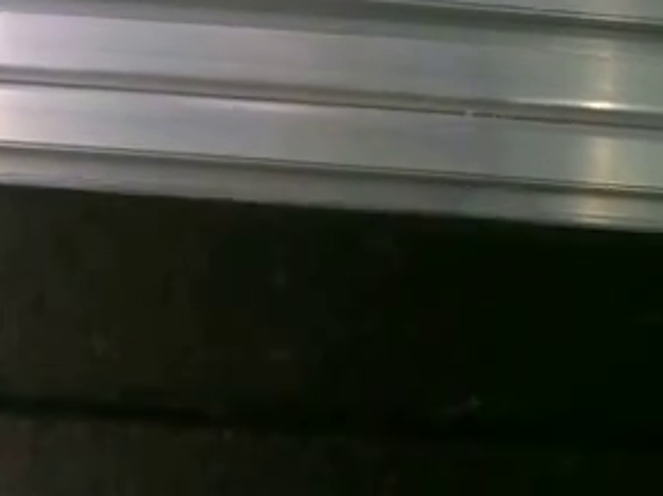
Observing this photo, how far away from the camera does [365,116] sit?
0.218 metres

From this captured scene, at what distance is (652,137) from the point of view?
22.4cm

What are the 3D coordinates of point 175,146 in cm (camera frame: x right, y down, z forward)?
(-3.6, -2.3, 21.3)

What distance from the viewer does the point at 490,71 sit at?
0.222 m

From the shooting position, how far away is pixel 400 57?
22.0 centimetres

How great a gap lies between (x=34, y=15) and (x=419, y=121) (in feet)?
0.303

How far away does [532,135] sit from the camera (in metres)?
0.221

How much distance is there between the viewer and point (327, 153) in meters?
0.216

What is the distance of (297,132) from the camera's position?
216mm

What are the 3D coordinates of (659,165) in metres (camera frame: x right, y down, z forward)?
(0.076, -0.019, 0.223)

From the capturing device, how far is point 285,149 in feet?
0.706

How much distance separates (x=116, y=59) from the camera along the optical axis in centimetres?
21.4

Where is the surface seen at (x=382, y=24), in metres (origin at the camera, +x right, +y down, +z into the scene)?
(0.011, -0.052, 0.220)
